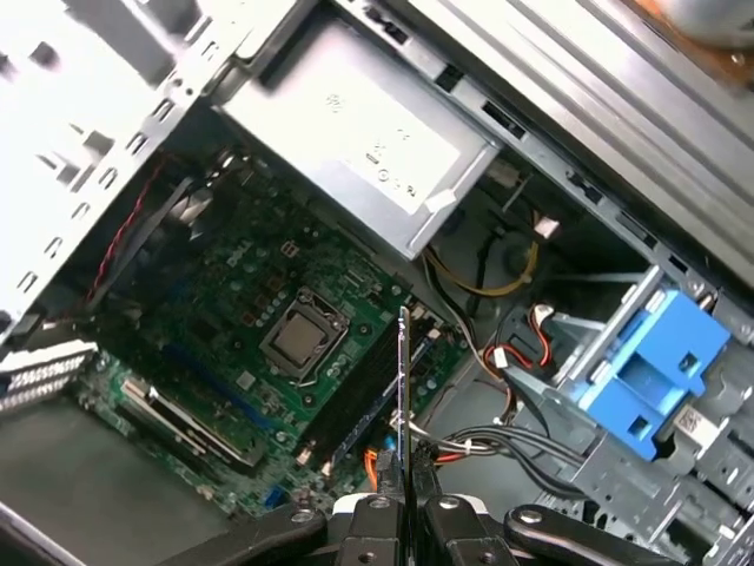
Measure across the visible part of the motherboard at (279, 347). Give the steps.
True size ≈ 25.0 cm
Endpoints: (169, 469), (367, 252)
Size in the image = √((367 − 169)² + (469 − 252)²) = 294 px
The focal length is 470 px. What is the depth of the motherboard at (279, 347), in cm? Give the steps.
Distance from the camera = focal length × true size / size in the image = 470 × 25.0 / 294 = 40.0 cm
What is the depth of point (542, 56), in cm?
41.1
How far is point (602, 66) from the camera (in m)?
0.415
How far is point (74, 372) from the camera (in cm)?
38.1
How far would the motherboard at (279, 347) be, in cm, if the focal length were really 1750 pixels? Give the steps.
Distance from the camera = focal length × true size / size in the image = 1750 × 25.0 / 294 = 148.8 cm
